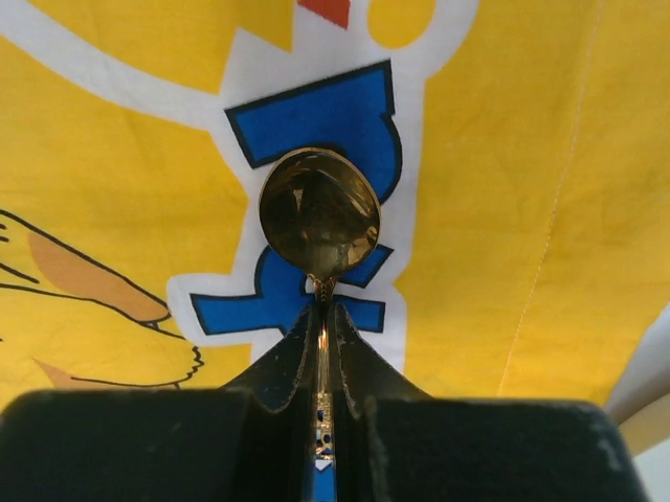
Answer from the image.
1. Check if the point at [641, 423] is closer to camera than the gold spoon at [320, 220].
no
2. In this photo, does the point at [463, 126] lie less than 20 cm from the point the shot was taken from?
yes
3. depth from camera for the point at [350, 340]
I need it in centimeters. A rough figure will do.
about 11 cm
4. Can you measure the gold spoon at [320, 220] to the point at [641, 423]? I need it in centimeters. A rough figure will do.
about 15 cm
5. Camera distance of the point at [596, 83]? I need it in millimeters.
about 99 mm
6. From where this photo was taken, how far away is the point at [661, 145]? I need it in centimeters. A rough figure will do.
about 11 cm
